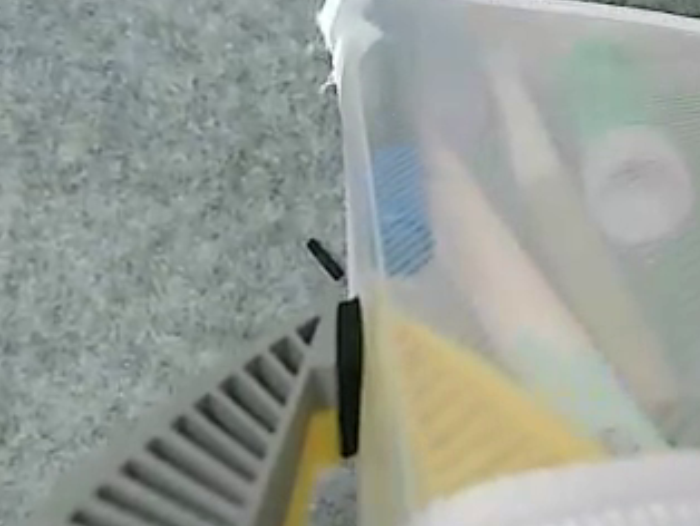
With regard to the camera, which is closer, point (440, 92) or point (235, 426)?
point (235, 426)

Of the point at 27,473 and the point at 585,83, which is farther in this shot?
the point at 27,473

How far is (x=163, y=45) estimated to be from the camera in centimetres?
25.9

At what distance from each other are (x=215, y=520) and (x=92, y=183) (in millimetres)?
200

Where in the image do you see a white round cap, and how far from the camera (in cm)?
[634,186], 20.1 cm

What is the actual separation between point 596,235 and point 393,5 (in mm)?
91

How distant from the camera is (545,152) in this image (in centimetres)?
19.9

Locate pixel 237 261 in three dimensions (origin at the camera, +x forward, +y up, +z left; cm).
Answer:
(27.0, 0.0, 3.0)

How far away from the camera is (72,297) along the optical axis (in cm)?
27.0

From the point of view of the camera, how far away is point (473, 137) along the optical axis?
197mm

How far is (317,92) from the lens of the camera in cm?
26.3

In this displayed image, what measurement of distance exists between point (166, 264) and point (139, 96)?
0.04 m

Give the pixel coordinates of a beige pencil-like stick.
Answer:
(518, 295)

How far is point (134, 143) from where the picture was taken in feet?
0.86

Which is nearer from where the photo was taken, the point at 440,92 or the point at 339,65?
the point at 440,92

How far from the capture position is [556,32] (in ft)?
0.71

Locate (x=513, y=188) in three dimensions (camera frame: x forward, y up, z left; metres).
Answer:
(0.196, 0.014, -0.032)

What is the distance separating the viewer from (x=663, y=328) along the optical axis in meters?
0.20

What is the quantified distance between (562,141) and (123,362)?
0.14m
